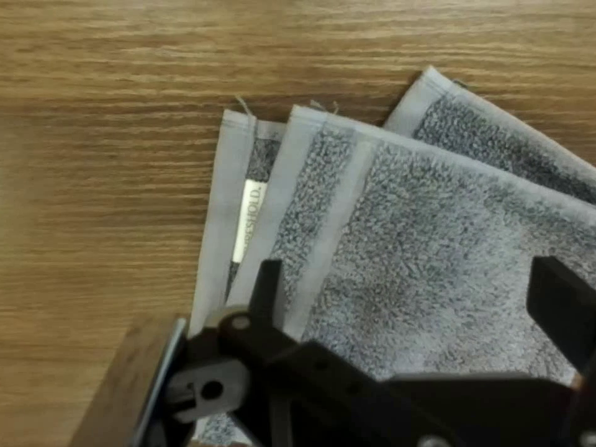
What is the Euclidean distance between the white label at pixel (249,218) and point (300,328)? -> approx. 7.0 cm
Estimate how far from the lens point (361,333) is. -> approx. 26.5 cm
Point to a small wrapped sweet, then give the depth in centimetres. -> no small wrapped sweet visible
